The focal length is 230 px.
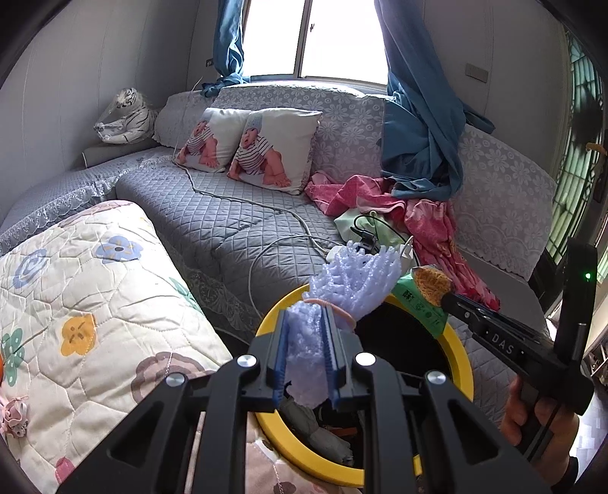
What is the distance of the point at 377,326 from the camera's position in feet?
1.101

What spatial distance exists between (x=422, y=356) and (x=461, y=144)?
81.9 cm

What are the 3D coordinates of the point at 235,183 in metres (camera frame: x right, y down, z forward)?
(-0.296, -0.320, 0.931)

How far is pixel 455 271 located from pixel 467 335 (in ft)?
0.759

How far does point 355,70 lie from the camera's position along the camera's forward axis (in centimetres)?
115.9

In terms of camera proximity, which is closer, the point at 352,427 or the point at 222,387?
the point at 222,387

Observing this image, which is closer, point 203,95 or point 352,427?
point 352,427

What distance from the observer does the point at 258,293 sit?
0.508 m

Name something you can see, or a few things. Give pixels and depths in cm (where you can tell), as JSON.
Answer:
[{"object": "cream quilt", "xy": [87, 304]}, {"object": "toy white tiger", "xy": [125, 122], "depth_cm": 127.0}, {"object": "yellow-rimmed bin", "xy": [462, 365], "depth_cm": 23.2}, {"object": "orange rubber band", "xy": [334, 309]}]

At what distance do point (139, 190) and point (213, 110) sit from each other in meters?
0.662

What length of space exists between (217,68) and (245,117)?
0.837 meters

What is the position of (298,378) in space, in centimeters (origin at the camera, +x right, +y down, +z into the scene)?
(-0.3, 6.2, 11.0)

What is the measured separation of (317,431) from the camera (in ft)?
1.024

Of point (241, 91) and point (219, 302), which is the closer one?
point (219, 302)

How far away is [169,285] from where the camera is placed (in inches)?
10.91

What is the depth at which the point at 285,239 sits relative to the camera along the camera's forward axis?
585mm

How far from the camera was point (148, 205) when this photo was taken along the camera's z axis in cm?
70.2

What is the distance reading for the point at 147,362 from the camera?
157 millimetres
